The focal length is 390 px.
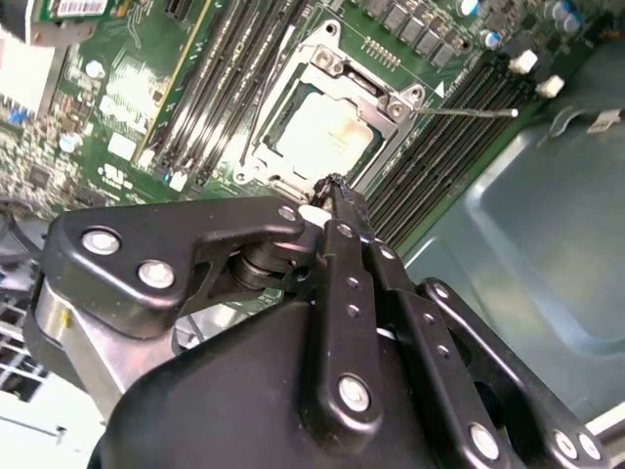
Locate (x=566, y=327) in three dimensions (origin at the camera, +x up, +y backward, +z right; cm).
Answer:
(-3.6, -14.5, 9.7)

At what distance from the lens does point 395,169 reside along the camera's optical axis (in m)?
0.23

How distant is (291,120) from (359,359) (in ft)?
0.53

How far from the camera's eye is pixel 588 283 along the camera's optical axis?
0.486 feet

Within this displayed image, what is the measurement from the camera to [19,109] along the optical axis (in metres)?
0.21

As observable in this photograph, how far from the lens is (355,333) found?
0.08m

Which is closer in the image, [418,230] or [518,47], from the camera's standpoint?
[518,47]

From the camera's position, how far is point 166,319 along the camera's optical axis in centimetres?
7.1

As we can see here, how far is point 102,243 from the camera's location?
7.1cm

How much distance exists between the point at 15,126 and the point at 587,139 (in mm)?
301

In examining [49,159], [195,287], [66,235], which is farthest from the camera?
[49,159]

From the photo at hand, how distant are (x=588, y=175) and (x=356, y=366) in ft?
0.54

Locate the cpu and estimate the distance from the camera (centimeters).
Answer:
(327,133), 21.2 centimeters

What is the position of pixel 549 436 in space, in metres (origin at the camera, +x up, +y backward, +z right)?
(-0.044, -0.082, 0.051)

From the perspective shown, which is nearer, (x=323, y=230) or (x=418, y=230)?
(x=323, y=230)

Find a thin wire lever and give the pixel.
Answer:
(470, 112)

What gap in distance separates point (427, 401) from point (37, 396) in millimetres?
249

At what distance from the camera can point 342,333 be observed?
0.08 metres

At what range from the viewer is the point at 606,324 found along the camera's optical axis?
134mm
